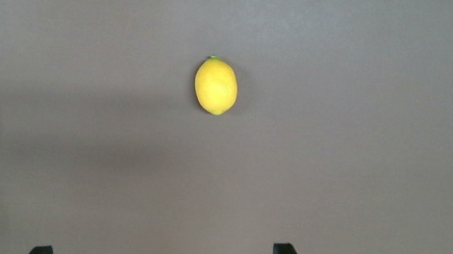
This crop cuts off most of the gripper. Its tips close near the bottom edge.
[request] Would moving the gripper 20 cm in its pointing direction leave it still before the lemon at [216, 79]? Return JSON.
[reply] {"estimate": true}
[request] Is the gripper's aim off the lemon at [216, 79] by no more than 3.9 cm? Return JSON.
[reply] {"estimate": false}
